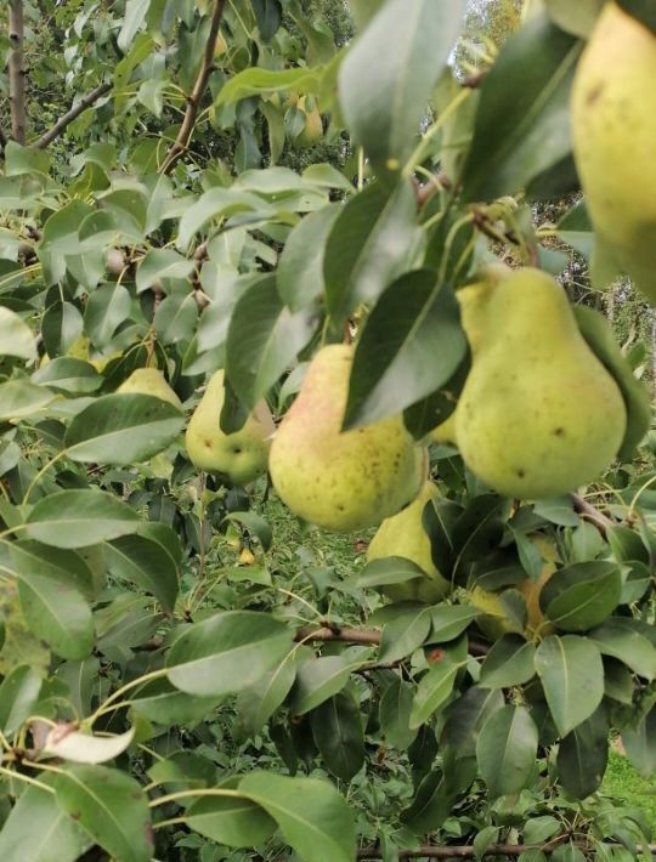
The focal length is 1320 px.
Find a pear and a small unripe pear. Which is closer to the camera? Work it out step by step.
Pear: pixel (536, 395), depth ≈ 59.6 cm
Small unripe pear: pixel (228, 447), depth ≈ 86.6 cm
Compare the depths: 59.6 < 86.6
Answer: pear
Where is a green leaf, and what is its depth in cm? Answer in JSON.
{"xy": [521, 111], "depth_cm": 52.3}
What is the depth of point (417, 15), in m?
0.50
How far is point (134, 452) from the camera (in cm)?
74.2
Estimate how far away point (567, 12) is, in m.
0.50
